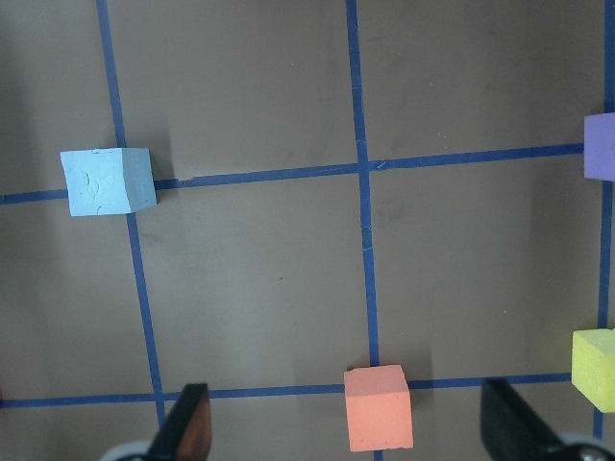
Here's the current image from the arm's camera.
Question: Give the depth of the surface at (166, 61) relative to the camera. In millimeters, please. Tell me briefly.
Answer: That's 439 mm.

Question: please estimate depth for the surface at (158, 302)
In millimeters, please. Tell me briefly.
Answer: Roughly 484 mm from the viewpoint.

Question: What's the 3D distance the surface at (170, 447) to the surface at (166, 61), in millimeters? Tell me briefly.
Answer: Approximately 409 mm.

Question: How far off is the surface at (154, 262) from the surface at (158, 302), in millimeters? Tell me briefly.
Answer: Looks like 44 mm.

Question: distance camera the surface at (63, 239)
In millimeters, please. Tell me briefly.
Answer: Its depth is about 479 mm.

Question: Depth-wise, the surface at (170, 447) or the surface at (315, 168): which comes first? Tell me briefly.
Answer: the surface at (170, 447)

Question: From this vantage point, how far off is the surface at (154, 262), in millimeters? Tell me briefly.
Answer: Looks like 476 mm.

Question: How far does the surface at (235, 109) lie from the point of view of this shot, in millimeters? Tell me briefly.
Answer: The camera is 443 mm from the surface at (235, 109).

